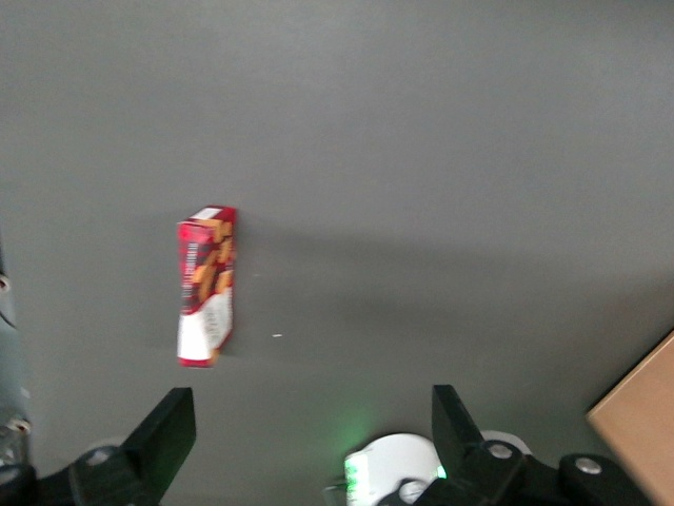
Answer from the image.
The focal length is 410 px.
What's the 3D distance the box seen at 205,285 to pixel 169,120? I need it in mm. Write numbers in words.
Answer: two hundred thirty-two millimetres
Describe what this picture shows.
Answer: A small red and white snack box lies on a plain grey surface, with black gripper fingers and a white rounded part with a green glow at the bottom and a tan object at the lower right.
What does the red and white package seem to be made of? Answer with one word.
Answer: Cardboard
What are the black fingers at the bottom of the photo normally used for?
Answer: Gripping and picking up objects
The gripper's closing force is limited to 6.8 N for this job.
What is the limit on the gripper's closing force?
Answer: The closing force is limited to 6.8 N.
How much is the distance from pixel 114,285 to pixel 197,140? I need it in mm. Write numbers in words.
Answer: two hundred seventy-one millimetres
